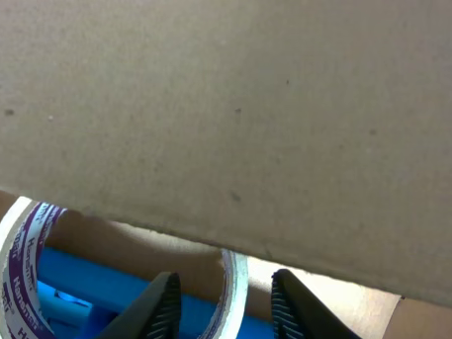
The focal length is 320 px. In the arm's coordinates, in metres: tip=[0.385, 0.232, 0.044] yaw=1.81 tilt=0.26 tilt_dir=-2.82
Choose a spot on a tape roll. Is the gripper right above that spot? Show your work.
Tape roll: at (19, 331)
Spot straight below the gripper: (224, 272)
Error right in the image: about -0.064 m
Error up in the image: about -0.015 m
Image right, in the arm's axes = (cos(yaw), sin(yaw)) = (cos(1.81), sin(1.81)) = (-0.237, 0.972)
Image up, in the arm's axes = (-sin(yaw), cos(yaw)) = (-0.972, -0.237)
Move = error right * image right + error up * image up = -0.064 * (-0.237, 0.972) + (-0.015) * (-0.972, -0.237) = (0.030, -0.059) m
New position = tip + move = (0.385, 0.232) + (0.030, -0.059) = (0.415, 0.173) m
Distance to move = sqrt(0.030^2 + (-0.059)^2) = 0.066 m
Lined up (within 0.02 m)? 0.066 >= 0.02, so no
